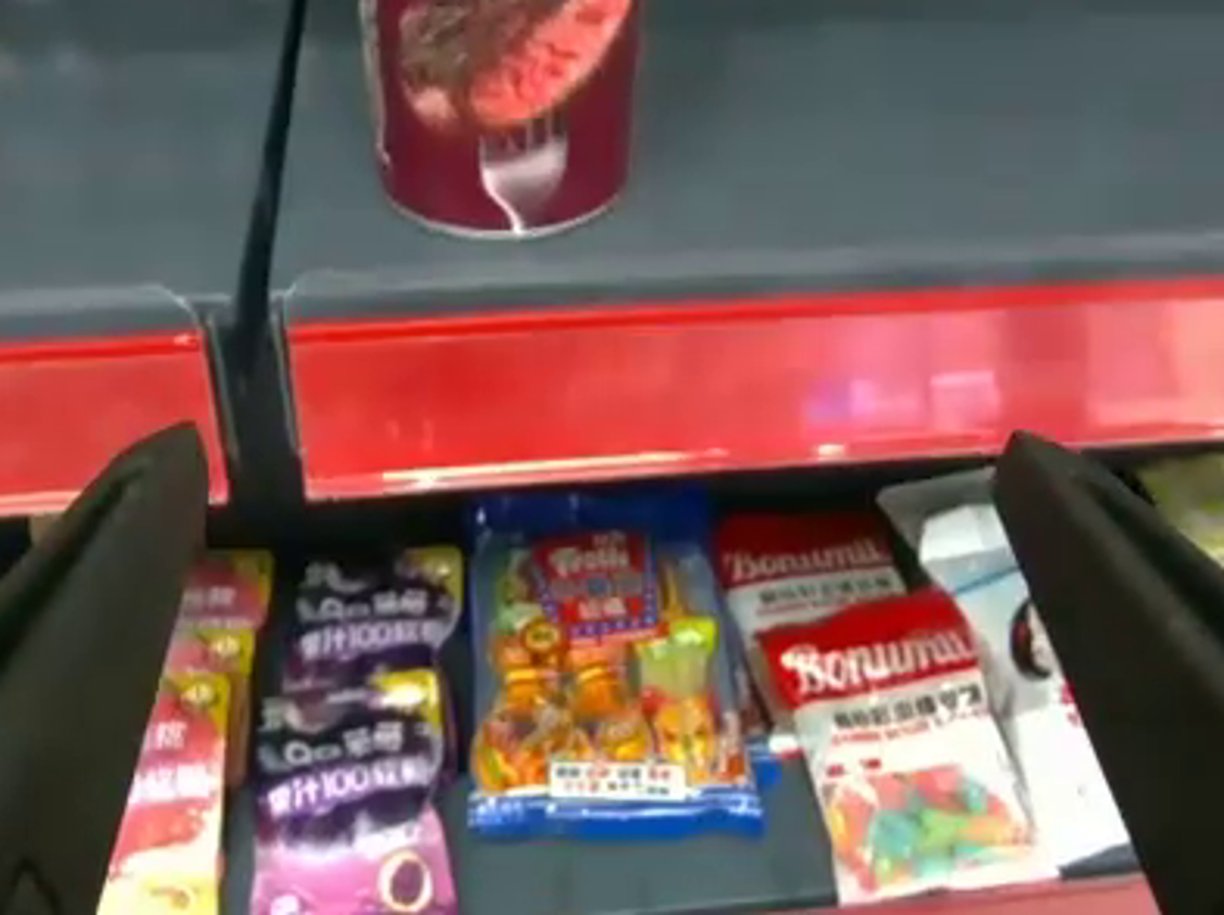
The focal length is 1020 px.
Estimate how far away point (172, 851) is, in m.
0.54
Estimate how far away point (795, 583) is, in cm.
65.7
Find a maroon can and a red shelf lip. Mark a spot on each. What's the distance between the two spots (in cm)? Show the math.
Maroon can: pixel (496, 73), depth ≈ 21.7 cm
Red shelf lip: pixel (783, 368), depth ≈ 23.1 cm
Gap in the image plane ≈ 8.9 cm
Depth gap = 23.1 − 21.7 = 1.4 cm
Straight-line distance = √(gap in the image plane² + depth gap²) = √(8.9² + 1.4²) = 9.0 cm
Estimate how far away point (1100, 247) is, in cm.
23.2
